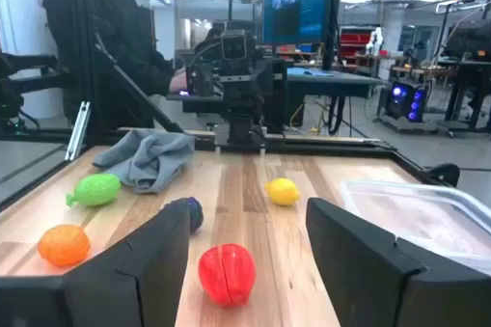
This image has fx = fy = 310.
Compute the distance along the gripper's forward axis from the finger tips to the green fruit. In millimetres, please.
332mm
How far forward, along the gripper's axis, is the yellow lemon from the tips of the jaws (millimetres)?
355mm
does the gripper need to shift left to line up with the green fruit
yes
